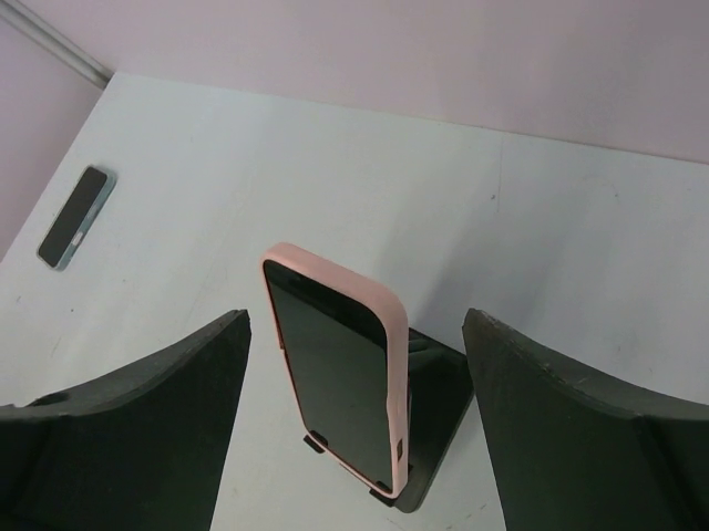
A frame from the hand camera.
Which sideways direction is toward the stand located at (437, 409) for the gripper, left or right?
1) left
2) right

2

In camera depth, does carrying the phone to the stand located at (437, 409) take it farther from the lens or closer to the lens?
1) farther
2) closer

1

